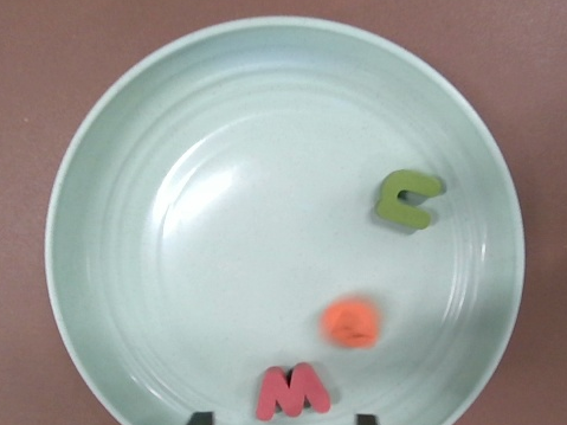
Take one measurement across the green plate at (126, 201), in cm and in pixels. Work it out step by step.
True size ~ 19.7 cm
Opposite edges: (45, 253), (523, 253)
Apparent size = 523 - 45 = 478 px
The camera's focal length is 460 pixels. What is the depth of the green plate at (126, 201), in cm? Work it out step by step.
Distance = focal length * true size / apparent size = 460 * 19.7 / 478 = 19.0 cm
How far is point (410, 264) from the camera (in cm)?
20.8
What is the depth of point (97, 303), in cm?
20.3
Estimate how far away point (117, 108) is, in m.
0.181
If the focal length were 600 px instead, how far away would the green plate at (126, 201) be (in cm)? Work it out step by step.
Distance = focal length * true size / apparent size = 600 * 19.7 / 478 = 24.7 cm
